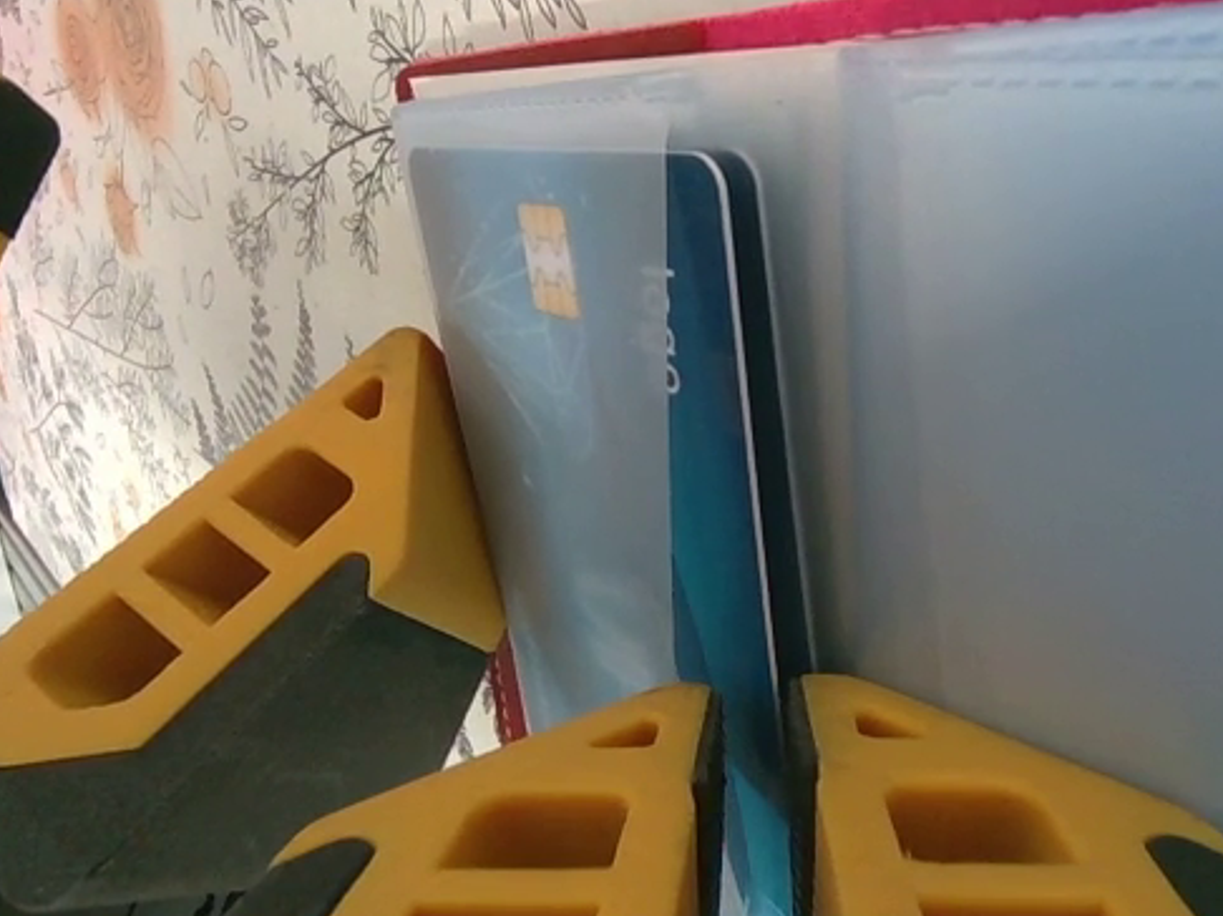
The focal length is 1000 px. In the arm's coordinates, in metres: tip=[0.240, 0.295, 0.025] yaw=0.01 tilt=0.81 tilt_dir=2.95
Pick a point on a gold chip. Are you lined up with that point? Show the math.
Gold chip: at (542, 245)
Where the gripper would land if it went straight down: (765, 723)
Error right in the image ≈ -0.029 m
Error up in the image ≈ 0.043 m
Image right, in the arm's axes = (cos(yaw), sin(yaw)) = (cos(0.01), sin(0.01)) = (1.000, 0.010)
Image up, in the arm's axes = (-sin(yaw), cos(yaw)) = (-0.010, 1.000)
Move = error right × image right + error up × image up = -0.029 × (1.000, 0.010) + 0.043 × (-0.010, 1.000) = (-0.029, 0.043) m
Goal = tip + move = (0.240, 0.295) + (-0.029, 0.043) = (0.211, 0.338) m
Distance to move = √((-0.029)² + 0.043²) = 0.052 m
Lined up (within 0.02 m)? 0.052 ≥ 0.02, so no
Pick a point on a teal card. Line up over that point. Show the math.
Teal card: at (710, 522)
Where the gripper would land if it went straight down: (765, 723)
Error right in the image ≈ -0.006 m
Error up in the image ≈ 0.020 m
Image right, in the arm's axes = (cos(yaw), sin(yaw)) = (cos(0.01), sin(0.01)) = (1.000, 0.010)
Image up, in the arm's axes = (-sin(yaw), cos(yaw)) = (-0.010, 1.000)
Move = error right × image right + error up × image up = -0.006 × (1.000, 0.010) + 0.020 × (-0.010, 1.000) = (-0.006, 0.020) m
Goal = tip + move = (0.240, 0.295) + (-0.006, 0.020) = (0.234, 0.315) m
Distance to move = √((-0.006)² + 0.020²) = 0.021 m
Already lined up (within 0.02 m)? 0.021 ≥ 0.02, so no
